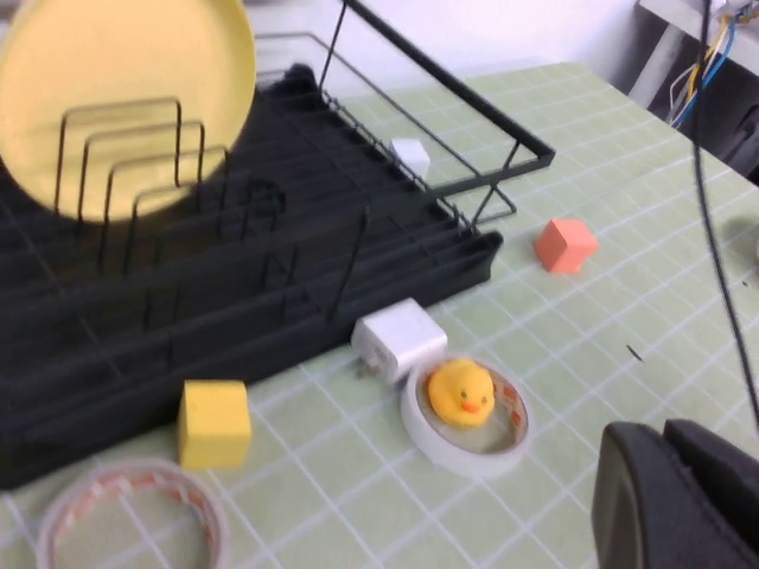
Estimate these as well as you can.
The photo shows the white cube at x=396, y=338, relative to the plate at x=127, y=68, on the right.
Carrying the orange cube at x=565, y=243 to the white cube at x=396, y=338 means a horizontal move to the left in the frame.
The answer for where the white cube at x=396, y=338 is vertically in the image relative to the rack at x=312, y=231 is down.
Which way the plate at x=127, y=68 moves to reach the rack at x=312, y=231, left or right in the image: right.
The vertical direction in the picture that takes the orange cube at x=565, y=243 to the plate at x=127, y=68 is up.
